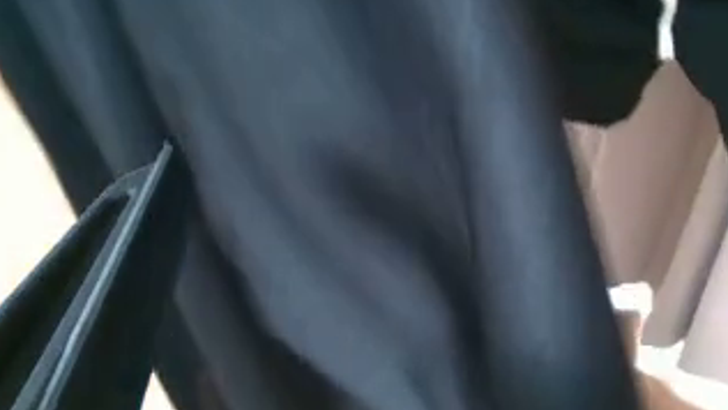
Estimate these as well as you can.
**Does the camera see the surface at (38, 178) from a shorter distance than the surface at (703, 229)?
[a] Yes
[b] No**
b

**Would you say the surface at (703, 173) is behind the surface at (21, 171), depth-wise, from the camera's view?
[a] Yes
[b] No**
b

**Which one is closer to the lens, the surface at (685, 21) or the surface at (696, 381), in this image?
[a] the surface at (685, 21)
[b] the surface at (696, 381)**
a

